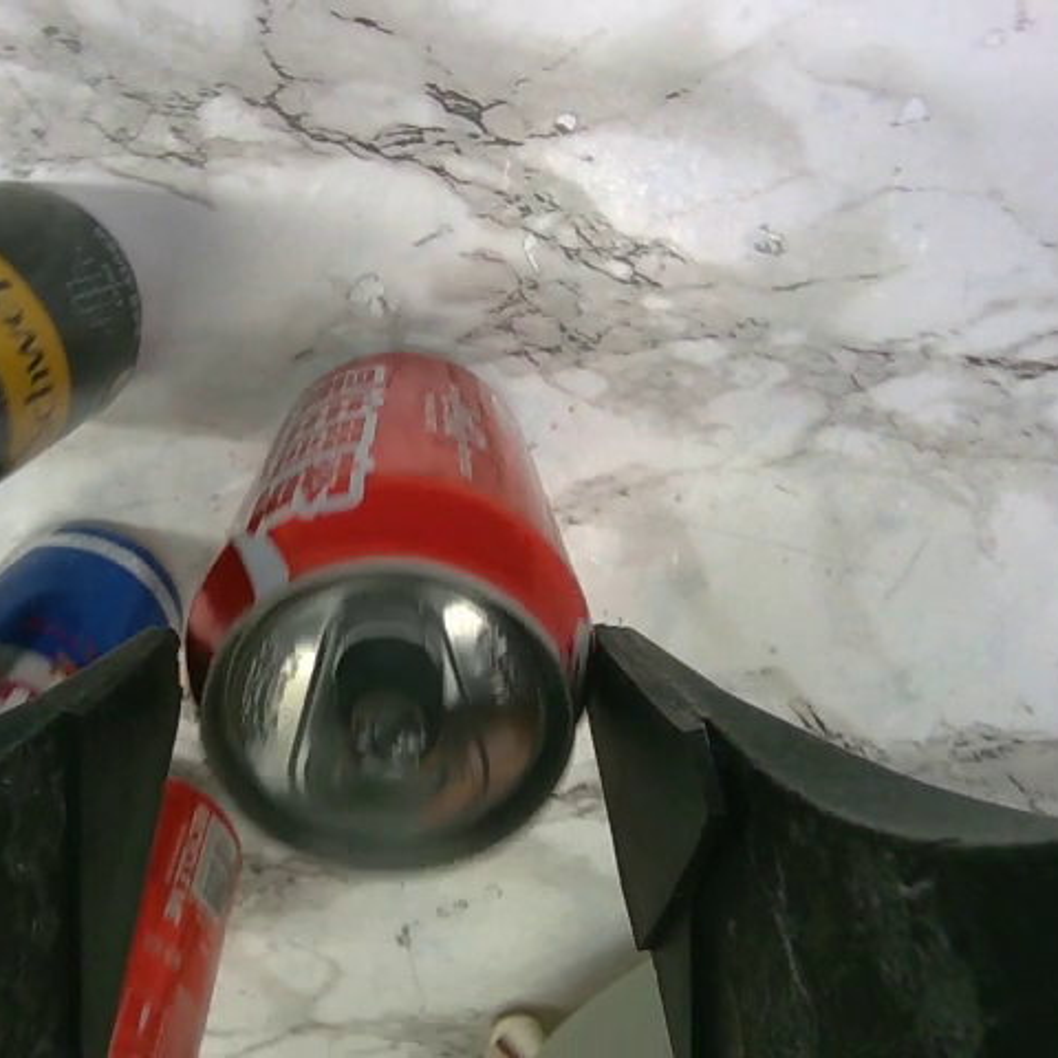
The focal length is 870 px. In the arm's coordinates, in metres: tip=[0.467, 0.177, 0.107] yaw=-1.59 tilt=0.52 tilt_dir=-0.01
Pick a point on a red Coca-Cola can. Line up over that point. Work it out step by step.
Red Coca-Cola can: pixel (386, 640)
Where the gripper would land: (383, 639)
Gap right in the picture ≈ 0.002 m
Gap up in the picture ≈ 0.014 m
Picture right, in the arm's axes = (cos(yaw), sin(yaw)) = (cos(-1.59), sin(-1.59)) = (-0.019, -1.000)
Picture up, in the arm's axes = (-sin(yaw), cos(yaw)) = (1.000, -0.019)
Move = gap right · picture right + gap up · picture up = 0.002 · (-0.019, -1.000) + 0.014 · (1.000, -0.019) = (0.014, -0.002) m
Target = tip + move = (0.467, 0.177) + (0.014, -0.002) = (0.481, 0.175) m
Distance to move = √(0.014² + (-0.002)²) = 0.014 m
Already lined up (within 0.02 m)? 0.014 < 0.02, so yes
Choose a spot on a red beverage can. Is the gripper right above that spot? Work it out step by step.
Red beverage can: pixel (186, 902)
Where the gripper would land: (383, 639)
Gap right in the picture ≈ -0.055 m
Gap up in the picture ≈ -0.102 m
Picture right, in the arm's axes = (cos(yaw), sin(yaw)) = (cos(-1.59), sin(-1.59)) = (-0.019, -1.000)
Picture up, in the arm's axes = (-sin(yaw), cos(yaw)) = (1.000, -0.019)
Move = gap right · picture right + gap up · picture up = -0.055 · (-0.019, -1.000) + (-0.102) · (1.000, -0.019) = (-0.101, 0.057) m
Target = tip + move = (0.467, 0.177) + (-0.101, 0.057) = (0.366, 0.234) m
Distance to move = √((-0.101)² + 0.057²) = 0.116 m
Lined up (within 0.02 m)? 0.116 ≥ 0.02, so no
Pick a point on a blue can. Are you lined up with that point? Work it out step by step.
Blue can: pixel (82, 589)
Where the gripper would land: (383, 639)
Gap right in the picture ≈ -0.072 m
Gap up in the picture ≈ -0.014 m, after correcting for the viewing angle (in raw pixels, the point is above the landing spot)
Picture right, in the arm's axes = (cos(yaw), sin(yaw)) = (cos(-1.59), sin(-1.59)) = (-0.019, -1.000)
Picture up, in the arm's axes = (-sin(yaw), cos(yaw)) = (1.000, -0.019)
Move = gap right · picture right + gap up · picture up = -0.072 · (-0.019, -1.000) + (-0.014) · (1.000, -0.019) = (-0.013, 0.072) m
Target = tip + move = (0.467, 0.177) + (-0.013, 0.072) = (0.454, 0.249) m
Distance to move = √((-0.013)² + 0.072²) = 0.073 m
Lined up (within 0.02 m)? 0.073 ≥ 0.02, so no
